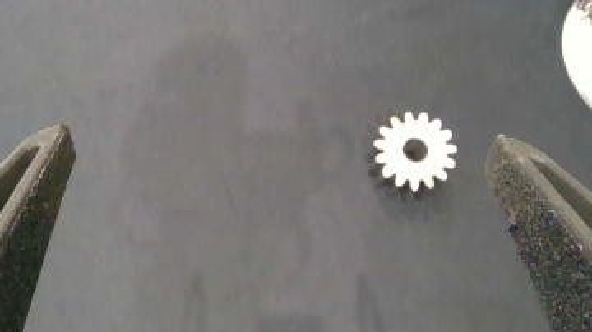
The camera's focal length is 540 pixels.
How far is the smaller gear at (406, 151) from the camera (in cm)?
32.7
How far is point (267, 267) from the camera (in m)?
0.345
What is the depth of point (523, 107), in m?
0.360
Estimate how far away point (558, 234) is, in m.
0.096
